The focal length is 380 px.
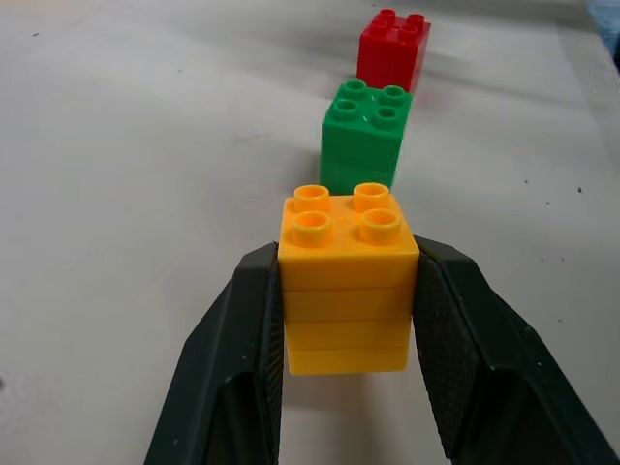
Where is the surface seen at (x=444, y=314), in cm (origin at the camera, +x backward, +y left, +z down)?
(-7.1, -2.5, 1.5)

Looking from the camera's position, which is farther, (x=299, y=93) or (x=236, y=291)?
(x=299, y=93)

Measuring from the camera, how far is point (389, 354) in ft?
0.331

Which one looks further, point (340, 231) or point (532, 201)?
point (532, 201)

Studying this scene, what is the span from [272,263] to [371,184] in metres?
0.039

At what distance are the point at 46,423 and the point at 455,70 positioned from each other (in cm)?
26.8

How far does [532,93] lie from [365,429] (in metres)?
0.220

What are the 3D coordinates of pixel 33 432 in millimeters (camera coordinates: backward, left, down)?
(-104, 76, 55)

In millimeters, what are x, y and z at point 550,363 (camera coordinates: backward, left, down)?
(-61, -39, 21)

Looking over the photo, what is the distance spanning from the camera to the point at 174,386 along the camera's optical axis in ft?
0.200

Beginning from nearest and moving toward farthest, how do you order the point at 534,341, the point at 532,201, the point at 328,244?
1. the point at 534,341
2. the point at 328,244
3. the point at 532,201

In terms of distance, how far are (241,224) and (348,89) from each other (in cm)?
6.7

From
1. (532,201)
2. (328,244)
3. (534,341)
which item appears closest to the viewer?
(534,341)

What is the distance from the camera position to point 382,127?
136mm

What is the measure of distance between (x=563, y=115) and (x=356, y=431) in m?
0.207

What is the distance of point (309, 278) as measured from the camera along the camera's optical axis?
87mm

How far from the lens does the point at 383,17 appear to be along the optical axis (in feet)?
0.658

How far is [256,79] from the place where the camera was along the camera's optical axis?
0.768 ft

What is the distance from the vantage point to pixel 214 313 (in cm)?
7.2

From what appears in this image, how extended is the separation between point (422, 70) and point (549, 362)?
0.726 feet

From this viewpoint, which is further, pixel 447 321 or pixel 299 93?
pixel 299 93

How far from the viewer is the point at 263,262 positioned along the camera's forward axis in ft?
0.274

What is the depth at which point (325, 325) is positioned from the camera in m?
0.095
